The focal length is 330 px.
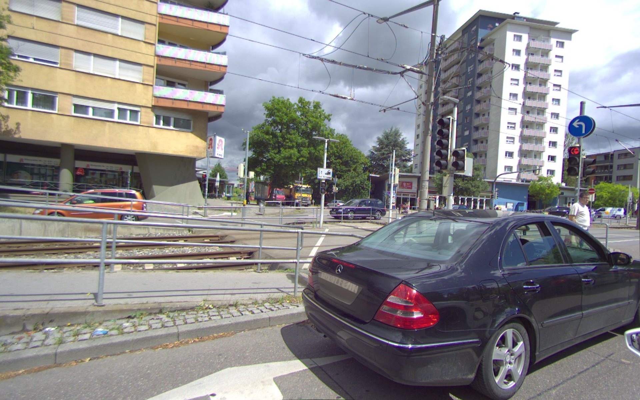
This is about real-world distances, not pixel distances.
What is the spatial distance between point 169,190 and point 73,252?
17.4 metres

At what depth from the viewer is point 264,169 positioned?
30775 millimetres

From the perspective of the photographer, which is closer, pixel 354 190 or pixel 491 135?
pixel 354 190

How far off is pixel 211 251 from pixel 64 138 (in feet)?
62.2

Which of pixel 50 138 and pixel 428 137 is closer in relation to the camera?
pixel 428 137

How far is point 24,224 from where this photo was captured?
10468 mm

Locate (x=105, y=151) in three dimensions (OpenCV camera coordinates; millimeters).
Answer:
(-16688, -3761, 25301)

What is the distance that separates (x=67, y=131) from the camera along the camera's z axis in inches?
823

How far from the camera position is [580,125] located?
9.22 m

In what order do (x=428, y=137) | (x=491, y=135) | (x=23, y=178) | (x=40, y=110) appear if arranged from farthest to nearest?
(x=491, y=135) > (x=23, y=178) > (x=40, y=110) > (x=428, y=137)

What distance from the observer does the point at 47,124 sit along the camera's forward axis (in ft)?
67.1

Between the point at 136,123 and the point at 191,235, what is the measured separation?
15036 mm

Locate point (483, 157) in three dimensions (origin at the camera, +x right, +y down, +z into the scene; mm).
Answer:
(33346, -8940, 68152)

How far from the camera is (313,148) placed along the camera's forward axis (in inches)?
1226

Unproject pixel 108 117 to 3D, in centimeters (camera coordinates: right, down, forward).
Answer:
(-1434, -548, 2196)

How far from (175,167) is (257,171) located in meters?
8.03

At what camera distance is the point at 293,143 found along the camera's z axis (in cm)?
3135

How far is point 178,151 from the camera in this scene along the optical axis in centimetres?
2386

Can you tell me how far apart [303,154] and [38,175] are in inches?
784

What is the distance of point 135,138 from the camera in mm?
22578

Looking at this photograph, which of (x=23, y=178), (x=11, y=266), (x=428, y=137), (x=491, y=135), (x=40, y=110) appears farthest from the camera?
(x=491, y=135)

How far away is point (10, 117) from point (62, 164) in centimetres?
353

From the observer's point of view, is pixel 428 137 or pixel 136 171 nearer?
pixel 428 137
